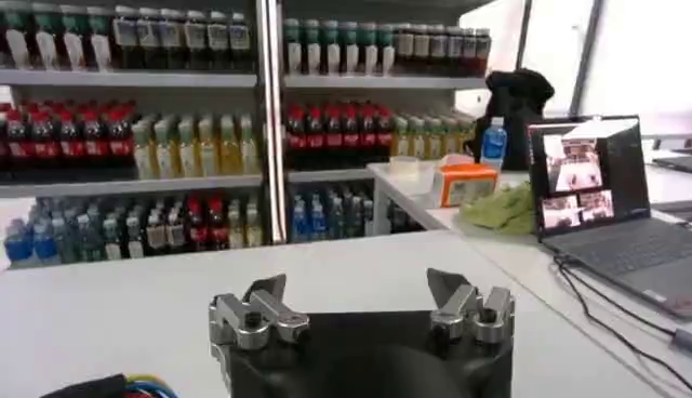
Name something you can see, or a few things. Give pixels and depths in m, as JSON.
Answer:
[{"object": "laptop", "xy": [607, 199], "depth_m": 0.780}]

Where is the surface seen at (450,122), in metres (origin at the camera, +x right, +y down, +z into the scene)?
(0.425, -0.351, 1.516)

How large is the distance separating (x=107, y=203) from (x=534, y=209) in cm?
150.3

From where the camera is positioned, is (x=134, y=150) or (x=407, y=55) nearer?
(x=134, y=150)

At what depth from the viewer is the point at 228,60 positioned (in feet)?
4.163

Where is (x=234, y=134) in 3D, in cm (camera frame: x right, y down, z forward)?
(-42.5, -25.9, 130.5)

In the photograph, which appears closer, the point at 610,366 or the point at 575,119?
the point at 610,366

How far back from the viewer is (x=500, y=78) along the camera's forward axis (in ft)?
4.156

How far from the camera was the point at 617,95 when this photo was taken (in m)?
2.275

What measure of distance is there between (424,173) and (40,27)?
128.4 centimetres

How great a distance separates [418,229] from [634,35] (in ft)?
6.331

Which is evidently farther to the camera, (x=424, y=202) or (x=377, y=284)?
(x=424, y=202)

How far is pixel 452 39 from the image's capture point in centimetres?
141.5

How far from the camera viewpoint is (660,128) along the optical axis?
2.396 metres

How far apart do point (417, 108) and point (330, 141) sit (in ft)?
2.010

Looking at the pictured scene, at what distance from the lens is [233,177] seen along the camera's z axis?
51.79 inches

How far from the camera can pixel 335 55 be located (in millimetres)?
1326

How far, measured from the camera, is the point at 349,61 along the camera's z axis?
134.8 cm
